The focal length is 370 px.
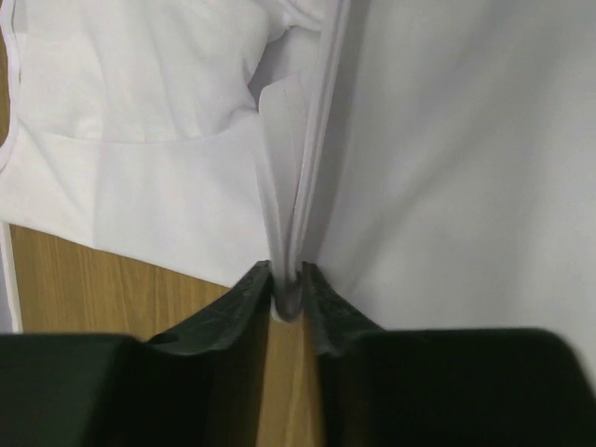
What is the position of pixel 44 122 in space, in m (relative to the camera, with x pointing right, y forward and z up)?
(-0.174, 0.244, 0.072)

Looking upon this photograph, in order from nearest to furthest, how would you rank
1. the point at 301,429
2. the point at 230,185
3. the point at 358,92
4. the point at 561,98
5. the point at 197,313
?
the point at 197,313 < the point at 561,98 < the point at 358,92 < the point at 230,185 < the point at 301,429

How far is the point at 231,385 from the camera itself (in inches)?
2.48

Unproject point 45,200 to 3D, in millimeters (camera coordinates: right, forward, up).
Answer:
(-187, 263, 21)

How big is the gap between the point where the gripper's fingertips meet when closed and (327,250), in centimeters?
3.0

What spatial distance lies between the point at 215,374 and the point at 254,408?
4.8cm

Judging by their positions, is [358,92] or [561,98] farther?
[358,92]

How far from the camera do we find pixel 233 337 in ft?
0.242

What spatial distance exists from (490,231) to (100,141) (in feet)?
0.736

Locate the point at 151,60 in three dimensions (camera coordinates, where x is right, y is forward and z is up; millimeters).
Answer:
(-80, 194, 90)

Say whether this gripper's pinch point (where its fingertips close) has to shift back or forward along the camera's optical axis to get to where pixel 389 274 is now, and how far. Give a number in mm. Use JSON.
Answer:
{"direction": "forward", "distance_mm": 21}

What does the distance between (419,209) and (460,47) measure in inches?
2.61

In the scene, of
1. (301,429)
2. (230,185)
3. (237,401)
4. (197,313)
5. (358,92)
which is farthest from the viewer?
(301,429)

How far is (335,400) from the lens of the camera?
4.7 centimetres

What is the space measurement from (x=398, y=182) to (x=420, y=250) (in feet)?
0.105

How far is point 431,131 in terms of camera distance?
0.500ft

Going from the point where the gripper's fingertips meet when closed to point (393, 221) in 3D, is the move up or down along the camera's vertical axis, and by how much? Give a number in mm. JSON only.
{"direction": "up", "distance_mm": 20}

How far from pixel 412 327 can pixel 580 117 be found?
0.107 metres

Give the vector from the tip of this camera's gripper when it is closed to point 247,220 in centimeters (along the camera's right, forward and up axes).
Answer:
(-2.2, 3.9, 2.1)

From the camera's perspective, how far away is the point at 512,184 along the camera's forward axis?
14.3cm

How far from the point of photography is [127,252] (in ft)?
0.778

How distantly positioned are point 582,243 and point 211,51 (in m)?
0.178

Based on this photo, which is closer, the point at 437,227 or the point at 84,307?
the point at 437,227

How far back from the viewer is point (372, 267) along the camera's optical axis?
0.173m

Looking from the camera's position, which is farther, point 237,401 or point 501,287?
point 501,287

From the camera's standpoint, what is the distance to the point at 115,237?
0.779ft

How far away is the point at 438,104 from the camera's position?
14.9 centimetres
